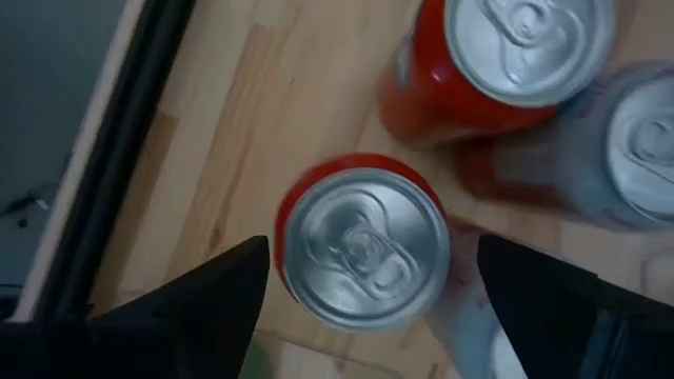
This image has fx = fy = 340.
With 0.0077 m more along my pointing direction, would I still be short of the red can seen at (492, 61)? yes
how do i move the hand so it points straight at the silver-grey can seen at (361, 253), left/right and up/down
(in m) 0.003 m to the left, 0.000 m down
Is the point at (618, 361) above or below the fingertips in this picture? below
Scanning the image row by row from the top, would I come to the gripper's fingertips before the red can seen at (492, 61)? no
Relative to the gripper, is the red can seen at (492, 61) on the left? no
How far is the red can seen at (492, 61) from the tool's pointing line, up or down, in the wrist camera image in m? 0.058 m up
